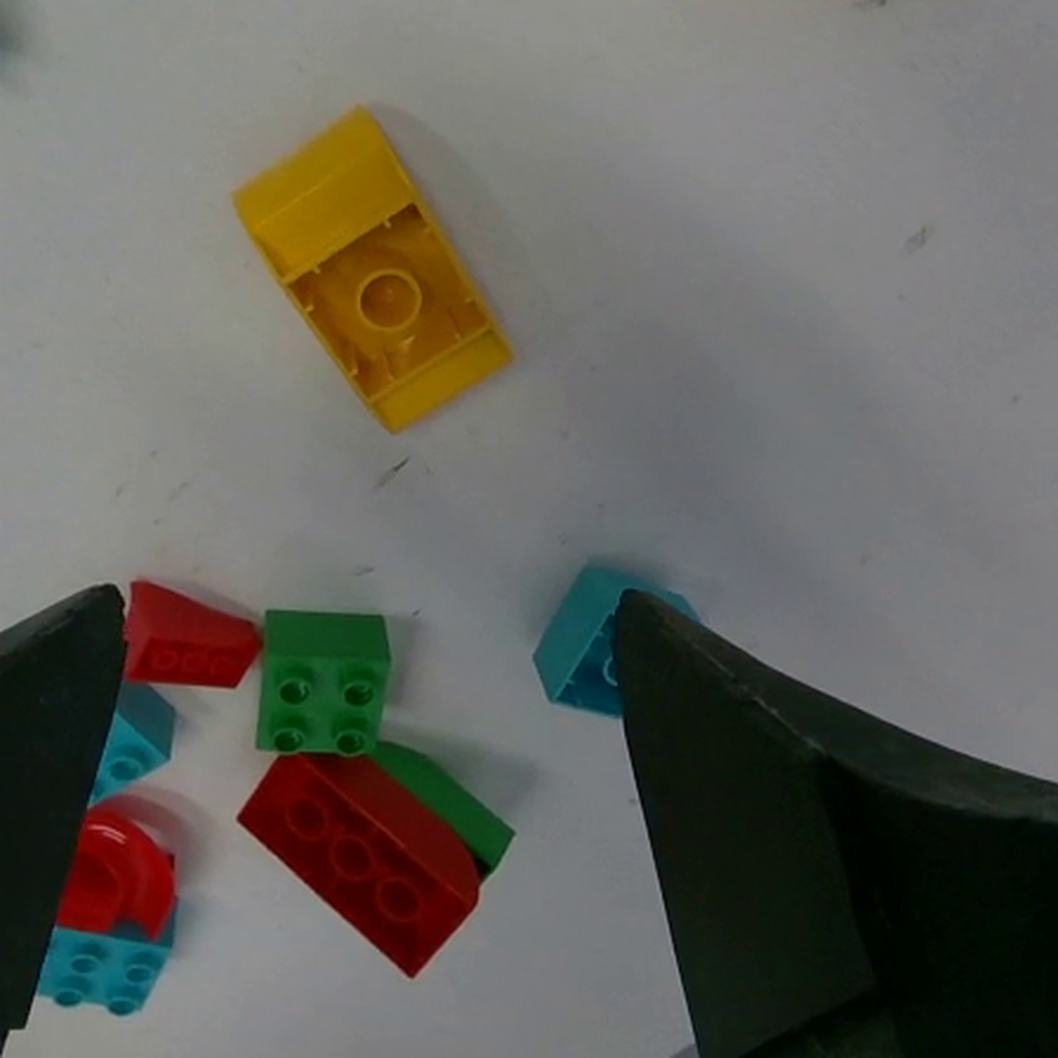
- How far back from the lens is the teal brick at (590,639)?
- 22.8 cm
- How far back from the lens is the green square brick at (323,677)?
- 22.9 cm
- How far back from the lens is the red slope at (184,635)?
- 22.4 cm
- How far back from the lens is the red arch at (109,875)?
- 25.9 cm
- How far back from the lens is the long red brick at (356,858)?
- 24.6 cm
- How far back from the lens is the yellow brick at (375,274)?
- 18.0 cm
